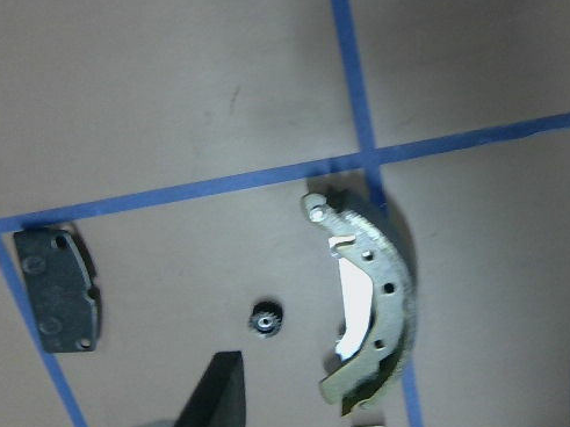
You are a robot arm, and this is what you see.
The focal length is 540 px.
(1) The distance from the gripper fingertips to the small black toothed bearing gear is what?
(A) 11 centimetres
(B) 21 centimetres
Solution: B
